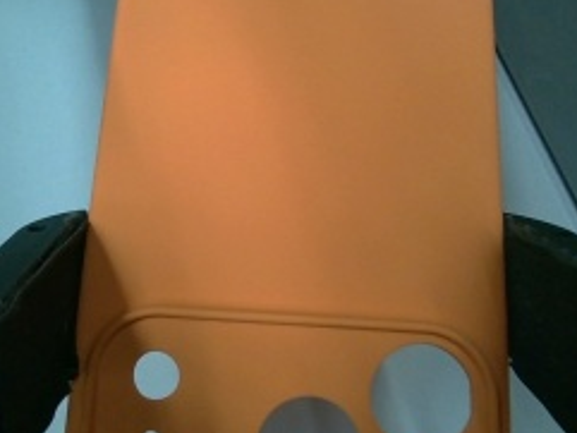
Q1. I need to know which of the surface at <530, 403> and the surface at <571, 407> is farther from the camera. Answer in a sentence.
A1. Between the surface at <530, 403> and the surface at <571, 407>, the one lying at greater depth is the surface at <530, 403>.

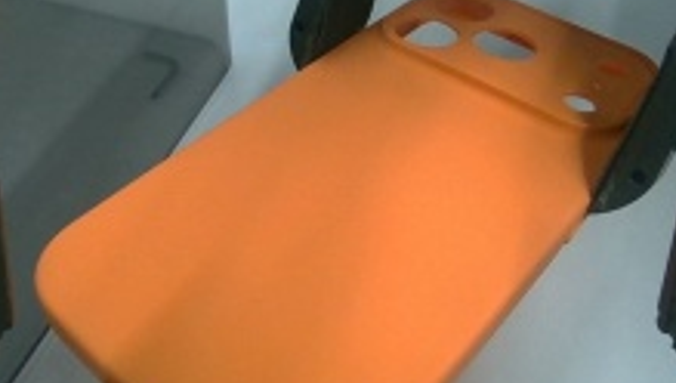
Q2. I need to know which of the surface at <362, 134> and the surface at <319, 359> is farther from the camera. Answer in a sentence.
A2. Between the surface at <362, 134> and the surface at <319, 359>, the one lying at greater depth is the surface at <362, 134>.

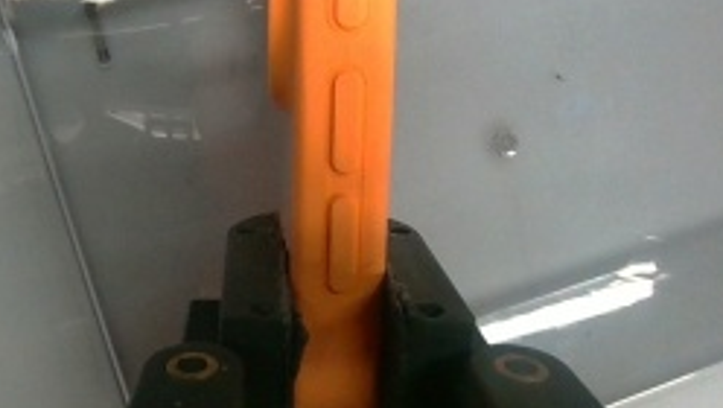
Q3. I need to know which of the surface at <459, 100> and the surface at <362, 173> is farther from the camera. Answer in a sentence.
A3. Between the surface at <459, 100> and the surface at <362, 173>, the one lying at greater depth is the surface at <459, 100>.

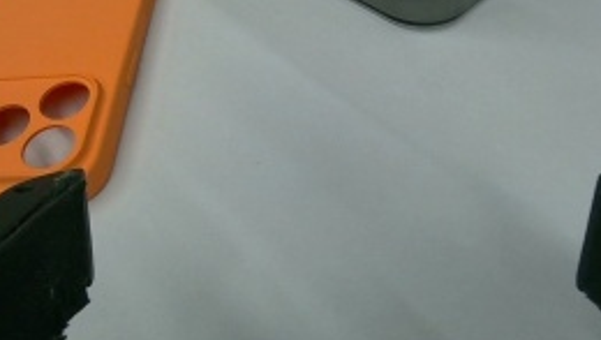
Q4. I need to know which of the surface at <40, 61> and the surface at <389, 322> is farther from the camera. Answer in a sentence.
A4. Between the surface at <40, 61> and the surface at <389, 322>, the one lying at greater depth is the surface at <40, 61>.

